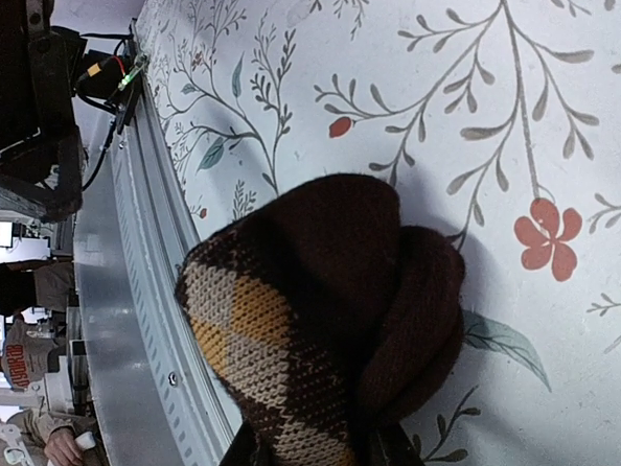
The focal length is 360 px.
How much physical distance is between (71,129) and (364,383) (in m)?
0.179

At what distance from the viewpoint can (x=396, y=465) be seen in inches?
2.27

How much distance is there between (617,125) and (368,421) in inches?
3.41

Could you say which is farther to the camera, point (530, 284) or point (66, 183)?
point (66, 183)

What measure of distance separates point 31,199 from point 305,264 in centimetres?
10.9

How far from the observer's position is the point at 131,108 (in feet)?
1.148

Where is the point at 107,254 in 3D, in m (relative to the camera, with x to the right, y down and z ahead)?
(-0.249, 0.027, 0.388)

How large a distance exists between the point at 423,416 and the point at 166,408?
20.5 centimetres

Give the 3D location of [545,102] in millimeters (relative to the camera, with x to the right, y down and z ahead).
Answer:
(57, -32, 70)

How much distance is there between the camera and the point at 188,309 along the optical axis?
0.080m

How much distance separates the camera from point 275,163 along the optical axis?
146 mm

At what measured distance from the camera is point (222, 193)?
178 millimetres

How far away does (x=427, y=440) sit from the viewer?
3.40 inches

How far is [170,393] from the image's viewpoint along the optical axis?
21.5cm

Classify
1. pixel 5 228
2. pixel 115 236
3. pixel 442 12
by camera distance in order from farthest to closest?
pixel 5 228 > pixel 115 236 > pixel 442 12

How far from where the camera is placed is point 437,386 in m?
0.072

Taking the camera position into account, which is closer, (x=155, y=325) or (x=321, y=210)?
(x=321, y=210)

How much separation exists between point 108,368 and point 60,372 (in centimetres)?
55.2

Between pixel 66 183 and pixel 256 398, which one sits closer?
pixel 256 398

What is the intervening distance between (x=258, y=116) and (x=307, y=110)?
0.035m

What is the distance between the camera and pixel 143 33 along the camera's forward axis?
1.308 ft

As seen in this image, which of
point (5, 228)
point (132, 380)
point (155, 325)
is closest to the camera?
point (155, 325)

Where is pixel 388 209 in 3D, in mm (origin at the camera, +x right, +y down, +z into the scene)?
(19, -6, 84)
